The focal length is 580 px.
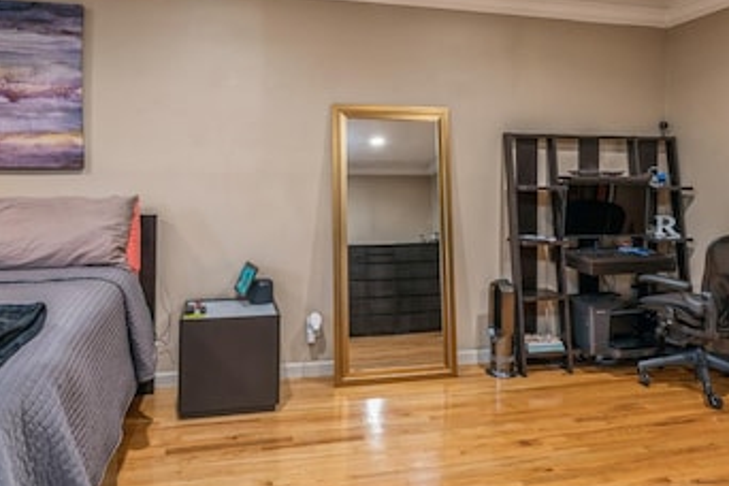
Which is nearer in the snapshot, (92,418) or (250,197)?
(92,418)

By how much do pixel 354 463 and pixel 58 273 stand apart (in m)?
1.52

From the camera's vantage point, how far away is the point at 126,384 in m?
2.41

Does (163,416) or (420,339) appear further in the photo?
(420,339)

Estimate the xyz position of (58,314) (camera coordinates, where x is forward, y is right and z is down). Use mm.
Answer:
(1967, -1027, 230)

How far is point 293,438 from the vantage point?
9.18 feet

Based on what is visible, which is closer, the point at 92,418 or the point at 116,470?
the point at 92,418

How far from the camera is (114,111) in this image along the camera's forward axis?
3.15 m

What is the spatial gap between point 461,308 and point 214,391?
5.42ft

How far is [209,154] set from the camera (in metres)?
3.32

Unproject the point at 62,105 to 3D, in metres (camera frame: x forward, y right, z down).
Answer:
(3.02, -1.62, -0.74)

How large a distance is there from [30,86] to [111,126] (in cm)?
44

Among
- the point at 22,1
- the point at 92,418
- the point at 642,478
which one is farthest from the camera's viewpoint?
the point at 22,1

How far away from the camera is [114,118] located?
10.3 ft

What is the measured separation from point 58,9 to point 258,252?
1.71 metres

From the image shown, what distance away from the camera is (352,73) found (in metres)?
3.50

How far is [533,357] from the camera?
3814 millimetres

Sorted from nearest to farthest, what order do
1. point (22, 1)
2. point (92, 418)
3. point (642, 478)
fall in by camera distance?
1. point (92, 418)
2. point (642, 478)
3. point (22, 1)

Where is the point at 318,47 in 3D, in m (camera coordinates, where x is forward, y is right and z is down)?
(3.43, -0.28, -1.20)

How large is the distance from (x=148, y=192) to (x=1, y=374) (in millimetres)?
1955

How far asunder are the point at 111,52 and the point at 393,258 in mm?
2026

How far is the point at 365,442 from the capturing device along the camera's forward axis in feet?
9.04

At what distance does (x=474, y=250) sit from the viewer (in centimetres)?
383
